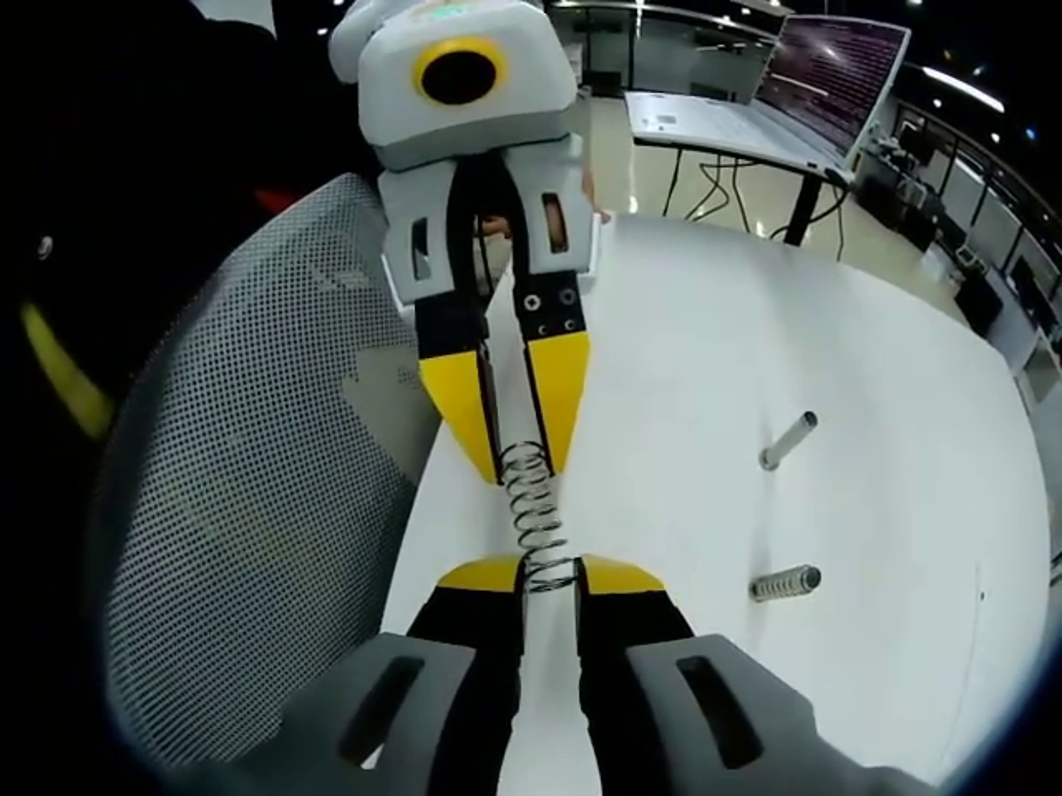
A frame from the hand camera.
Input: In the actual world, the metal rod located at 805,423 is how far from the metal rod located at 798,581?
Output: ~9.0 cm
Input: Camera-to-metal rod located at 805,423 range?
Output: ~16.3 cm
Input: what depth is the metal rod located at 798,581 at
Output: ~12.2 cm
